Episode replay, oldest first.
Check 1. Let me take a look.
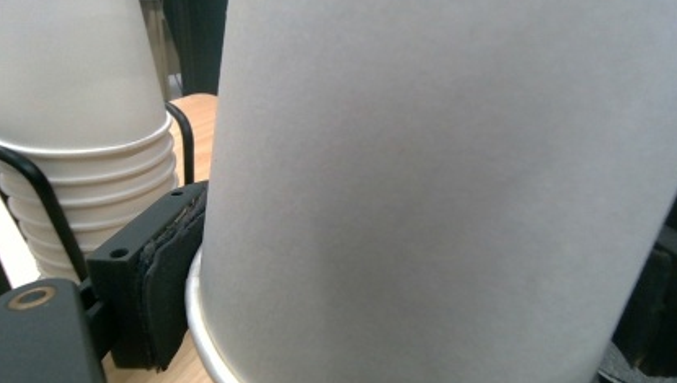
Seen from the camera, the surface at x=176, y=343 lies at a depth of 7.5 cm.
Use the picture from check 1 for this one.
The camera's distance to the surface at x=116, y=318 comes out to 6.7 cm.
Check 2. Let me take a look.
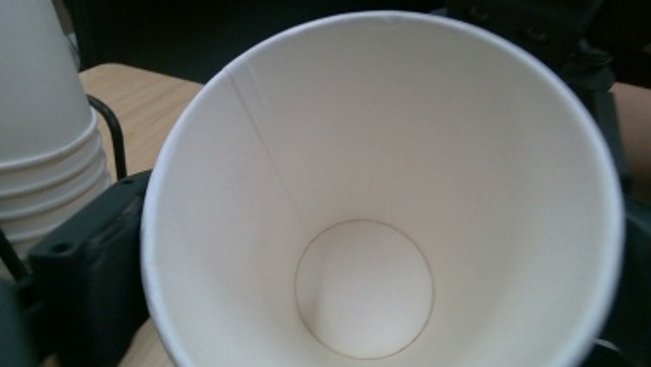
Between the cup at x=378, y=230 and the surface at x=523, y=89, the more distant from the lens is the cup at x=378, y=230.
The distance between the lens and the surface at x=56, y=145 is 18.2 cm.
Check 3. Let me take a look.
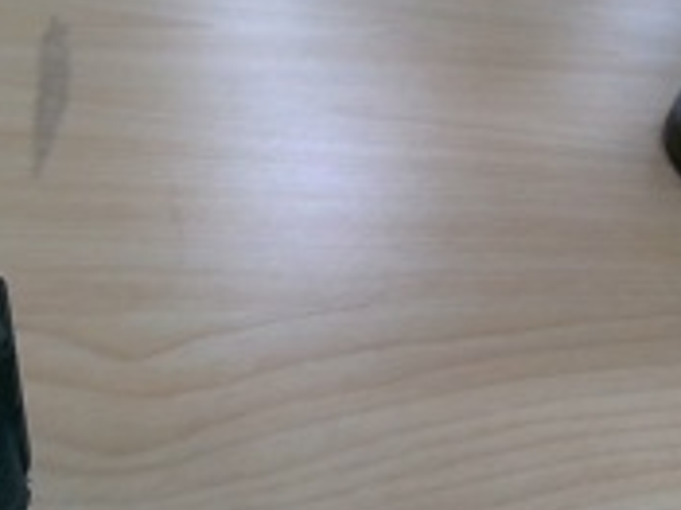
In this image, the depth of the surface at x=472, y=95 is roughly 30.4 cm.
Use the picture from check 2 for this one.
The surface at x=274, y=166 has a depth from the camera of 9.8 cm.
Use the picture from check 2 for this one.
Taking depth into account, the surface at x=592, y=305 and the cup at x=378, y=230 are 7.6 cm apart.
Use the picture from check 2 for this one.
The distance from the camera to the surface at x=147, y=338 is 24.2 cm.
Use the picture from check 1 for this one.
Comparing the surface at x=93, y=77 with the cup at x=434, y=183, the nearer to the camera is the cup at x=434, y=183.
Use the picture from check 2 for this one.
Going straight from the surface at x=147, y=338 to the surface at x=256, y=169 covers 20.6 cm.
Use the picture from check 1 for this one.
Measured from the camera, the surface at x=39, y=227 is 18.6 cm away.
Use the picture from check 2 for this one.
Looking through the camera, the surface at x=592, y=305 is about 5.5 cm away.
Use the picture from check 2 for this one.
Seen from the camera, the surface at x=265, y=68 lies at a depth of 8.3 cm.
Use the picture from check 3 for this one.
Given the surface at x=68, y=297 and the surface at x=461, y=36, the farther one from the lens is the surface at x=461, y=36.
